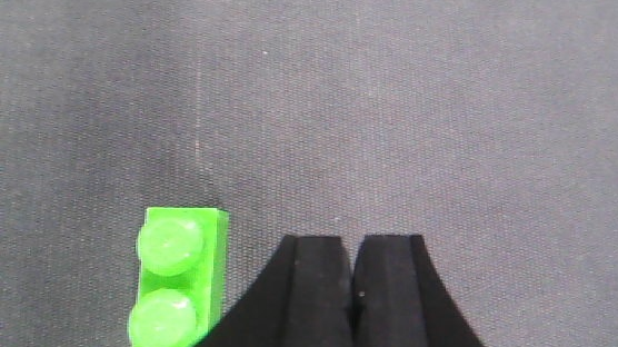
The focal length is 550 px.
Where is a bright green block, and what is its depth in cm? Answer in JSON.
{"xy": [181, 246], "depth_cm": 23.4}
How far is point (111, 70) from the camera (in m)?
0.297
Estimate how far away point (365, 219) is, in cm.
28.5
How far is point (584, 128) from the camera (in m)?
0.309
